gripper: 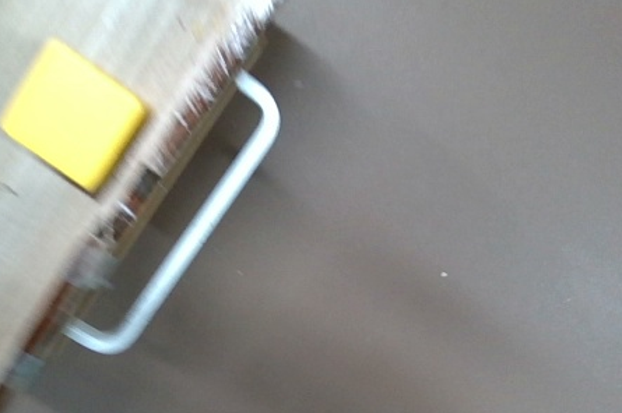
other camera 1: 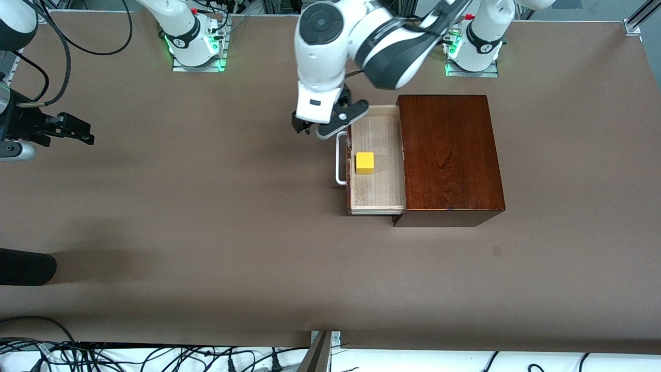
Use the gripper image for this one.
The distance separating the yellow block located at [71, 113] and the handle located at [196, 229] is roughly eight centimetres.
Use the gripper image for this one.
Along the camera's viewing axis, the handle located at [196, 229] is twenty-nine centimetres out.
